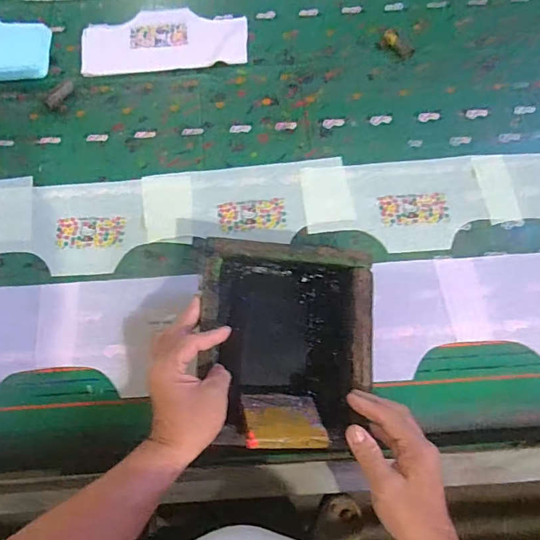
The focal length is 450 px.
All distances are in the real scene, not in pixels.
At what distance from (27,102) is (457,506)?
5.487ft

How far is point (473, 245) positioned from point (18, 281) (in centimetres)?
65.8

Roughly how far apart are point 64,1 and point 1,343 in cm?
69.1

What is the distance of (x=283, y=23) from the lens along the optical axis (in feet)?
2.86

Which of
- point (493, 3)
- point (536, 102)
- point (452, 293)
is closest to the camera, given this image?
point (452, 293)

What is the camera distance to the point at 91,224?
65.8cm

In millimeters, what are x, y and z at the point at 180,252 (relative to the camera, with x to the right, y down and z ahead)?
(-134, -24, 653)

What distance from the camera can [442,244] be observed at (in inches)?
26.97

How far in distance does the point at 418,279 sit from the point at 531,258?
0.548 feet

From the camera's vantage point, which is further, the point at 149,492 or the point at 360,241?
the point at 360,241

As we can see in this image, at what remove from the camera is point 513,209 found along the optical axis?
28.18 inches

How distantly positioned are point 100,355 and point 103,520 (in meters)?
0.24

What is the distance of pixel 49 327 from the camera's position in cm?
58.7

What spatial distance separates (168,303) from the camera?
61.2 cm

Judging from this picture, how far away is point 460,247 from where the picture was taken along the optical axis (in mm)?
684

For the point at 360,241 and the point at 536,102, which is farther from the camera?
the point at 536,102

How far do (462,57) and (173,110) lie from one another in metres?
0.51

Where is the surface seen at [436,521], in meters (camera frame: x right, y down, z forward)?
(0.152, 0.234, 0.416)

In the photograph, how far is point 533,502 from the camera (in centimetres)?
140.7

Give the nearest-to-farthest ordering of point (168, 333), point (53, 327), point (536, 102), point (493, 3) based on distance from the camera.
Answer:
point (168, 333) → point (53, 327) → point (536, 102) → point (493, 3)

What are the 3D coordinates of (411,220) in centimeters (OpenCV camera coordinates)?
(20.5, -7.1, 69.9)

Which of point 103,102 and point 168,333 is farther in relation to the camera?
point 103,102

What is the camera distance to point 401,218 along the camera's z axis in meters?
0.70
